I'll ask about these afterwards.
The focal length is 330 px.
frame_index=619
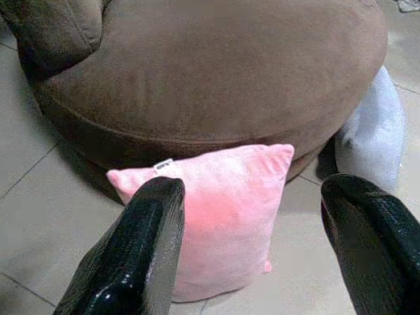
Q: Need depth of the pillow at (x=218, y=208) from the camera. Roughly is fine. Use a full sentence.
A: The z-distance from the camera to the pillow at (x=218, y=208) is 0.49 m.
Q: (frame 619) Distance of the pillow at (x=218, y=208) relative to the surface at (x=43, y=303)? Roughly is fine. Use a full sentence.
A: The surface at (x=43, y=303) and the pillow at (x=218, y=208) are 0.50 m apart.
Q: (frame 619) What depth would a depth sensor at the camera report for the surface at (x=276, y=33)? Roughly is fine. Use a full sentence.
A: The camera is separated from the surface at (x=276, y=33) by 0.60 m.
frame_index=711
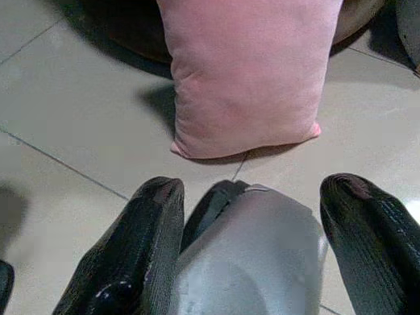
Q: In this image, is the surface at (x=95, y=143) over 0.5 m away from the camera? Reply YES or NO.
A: YES
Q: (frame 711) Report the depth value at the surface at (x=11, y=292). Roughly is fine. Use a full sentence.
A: The camera's distance to the surface at (x=11, y=292) comes out to 0.50 m.
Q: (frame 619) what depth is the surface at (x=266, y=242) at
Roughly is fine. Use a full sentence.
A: The distance between the lens and the surface at (x=266, y=242) is 0.60 m.
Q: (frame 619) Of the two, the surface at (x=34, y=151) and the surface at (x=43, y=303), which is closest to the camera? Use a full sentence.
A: Weighing the surface at (x=34, y=151) against the surface at (x=43, y=303) for camera distance, the nearer is the surface at (x=43, y=303).
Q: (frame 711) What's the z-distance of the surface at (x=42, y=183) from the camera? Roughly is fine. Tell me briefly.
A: The depth at the surface at (x=42, y=183) is 0.60 m.
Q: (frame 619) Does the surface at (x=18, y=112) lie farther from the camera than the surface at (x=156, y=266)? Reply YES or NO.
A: YES
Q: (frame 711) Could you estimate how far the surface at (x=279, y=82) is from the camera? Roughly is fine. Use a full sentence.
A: Seen from the camera, the surface at (x=279, y=82) lies at a depth of 0.45 m.
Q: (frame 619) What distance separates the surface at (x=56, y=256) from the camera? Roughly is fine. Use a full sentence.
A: The distance from the camera to the surface at (x=56, y=256) is 0.78 m.
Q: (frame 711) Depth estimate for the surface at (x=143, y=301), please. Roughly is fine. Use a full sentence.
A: The z-distance from the camera to the surface at (x=143, y=301) is 0.06 m.
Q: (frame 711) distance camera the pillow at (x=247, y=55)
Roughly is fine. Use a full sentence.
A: The camera is separated from the pillow at (x=247, y=55) by 0.41 m.
